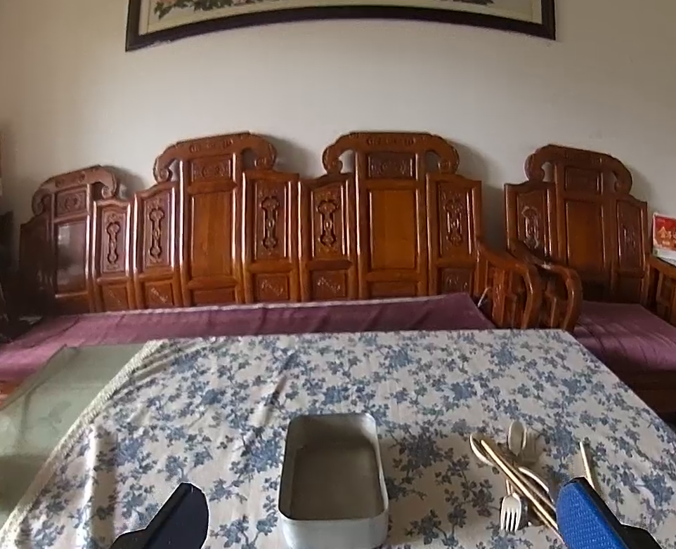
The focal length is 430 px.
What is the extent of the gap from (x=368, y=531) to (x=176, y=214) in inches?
61.71

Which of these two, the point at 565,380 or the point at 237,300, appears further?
the point at 237,300

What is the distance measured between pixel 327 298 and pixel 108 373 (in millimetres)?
949

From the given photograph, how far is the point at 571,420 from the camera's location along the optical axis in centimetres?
62.0

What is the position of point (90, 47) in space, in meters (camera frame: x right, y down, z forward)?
(-1.171, -1.135, 1.597)

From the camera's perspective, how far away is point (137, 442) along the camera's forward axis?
0.615 meters

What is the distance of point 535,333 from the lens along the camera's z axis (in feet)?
3.275

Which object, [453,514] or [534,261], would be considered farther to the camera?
[534,261]

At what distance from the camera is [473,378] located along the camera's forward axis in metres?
0.783

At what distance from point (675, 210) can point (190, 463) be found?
2218 millimetres

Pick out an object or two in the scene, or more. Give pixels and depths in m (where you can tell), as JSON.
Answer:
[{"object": "grey metal tin", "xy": [333, 483], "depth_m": 0.518}, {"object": "carved wooden sofa", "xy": [312, 251], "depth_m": 1.670}, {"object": "bare glass strip", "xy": [31, 418]}]

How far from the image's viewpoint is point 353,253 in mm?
1658

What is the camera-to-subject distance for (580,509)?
8.4 cm

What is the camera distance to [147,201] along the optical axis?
170.4 cm

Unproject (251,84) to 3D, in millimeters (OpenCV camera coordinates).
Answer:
(-362, -796, 1648)

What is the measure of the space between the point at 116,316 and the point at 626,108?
2.384 meters

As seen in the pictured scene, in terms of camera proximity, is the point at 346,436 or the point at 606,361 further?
the point at 606,361

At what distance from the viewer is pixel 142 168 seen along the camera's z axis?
1.731 m
